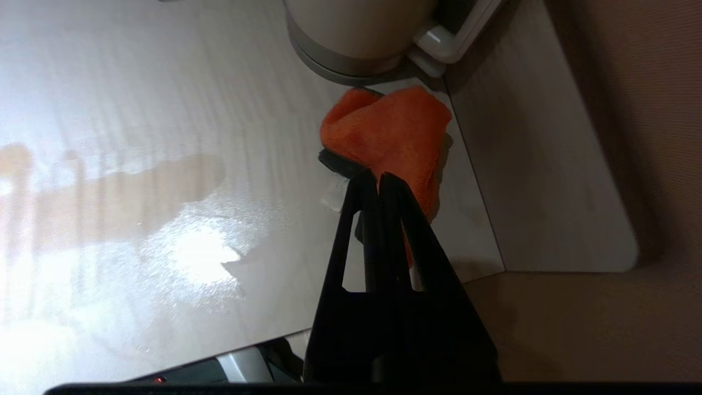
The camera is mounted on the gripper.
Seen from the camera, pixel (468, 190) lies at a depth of 361 mm.
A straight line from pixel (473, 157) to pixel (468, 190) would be 34 mm long.
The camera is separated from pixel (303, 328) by 323 mm.
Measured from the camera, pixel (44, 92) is 339 mm away.
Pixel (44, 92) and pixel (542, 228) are 473 mm apart.
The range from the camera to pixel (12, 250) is 310 mm.
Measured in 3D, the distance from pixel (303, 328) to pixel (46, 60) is 364 mm.
